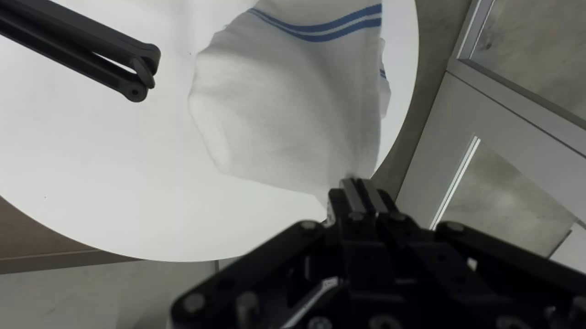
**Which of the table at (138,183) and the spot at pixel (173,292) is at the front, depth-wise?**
The table at (138,183) is in front.

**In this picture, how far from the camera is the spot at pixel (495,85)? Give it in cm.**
Around 126.8 cm.

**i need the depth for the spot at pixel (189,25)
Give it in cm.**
That's 57.4 cm.

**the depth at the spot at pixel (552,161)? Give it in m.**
Approximately 1.043 m.

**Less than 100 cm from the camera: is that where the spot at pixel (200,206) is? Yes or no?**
Yes.

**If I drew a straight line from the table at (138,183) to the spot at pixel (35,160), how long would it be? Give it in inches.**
Estimated: 7.4 in.

